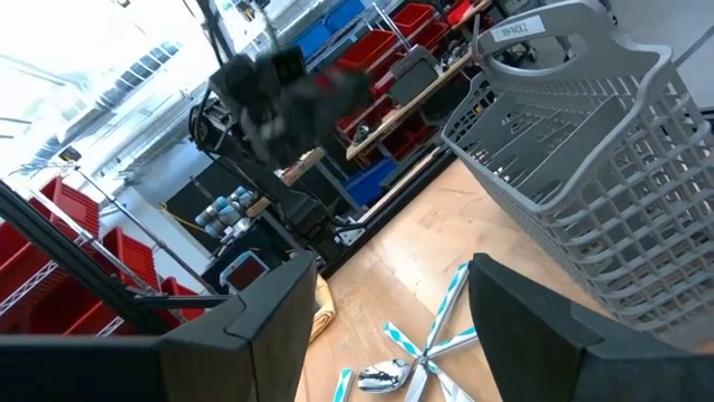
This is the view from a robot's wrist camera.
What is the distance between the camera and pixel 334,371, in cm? 46.3 cm.
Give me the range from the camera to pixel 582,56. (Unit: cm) 23.6 cm.
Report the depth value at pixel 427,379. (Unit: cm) 33.7 cm.
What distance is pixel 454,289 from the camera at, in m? 0.407 m.
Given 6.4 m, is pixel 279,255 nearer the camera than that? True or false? True.
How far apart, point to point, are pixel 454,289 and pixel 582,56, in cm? 26.2 cm.
